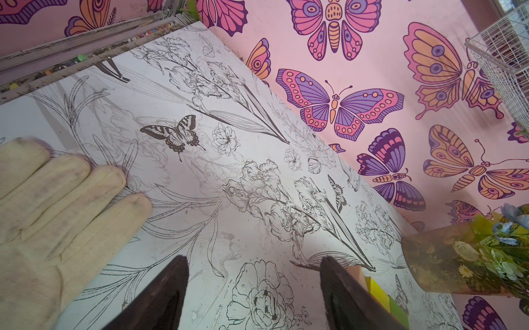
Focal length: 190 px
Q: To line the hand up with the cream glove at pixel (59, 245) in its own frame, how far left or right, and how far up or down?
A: 0.165 metres to the left, 0.041 metres down
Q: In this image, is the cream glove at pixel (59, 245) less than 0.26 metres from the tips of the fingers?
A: yes
